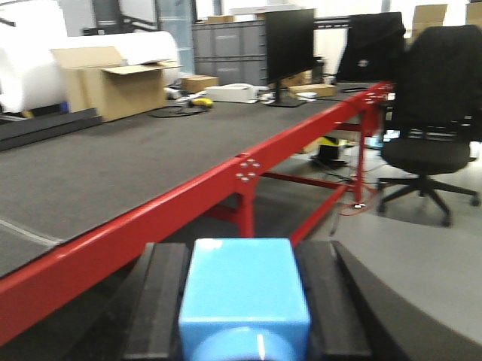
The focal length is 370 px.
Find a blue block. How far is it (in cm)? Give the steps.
Position in the image: (245, 289)
Edge pixels: (182, 299), (306, 299)
Size in the image = 306 - 182 = 124 px
Physical size ≈ 3.0 cm
Distance = focal length × physical size / size in the image = 370 × 3.0 / 124 = 9.0 cm
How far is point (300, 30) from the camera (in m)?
1.971
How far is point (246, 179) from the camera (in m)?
1.197
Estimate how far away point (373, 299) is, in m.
0.085
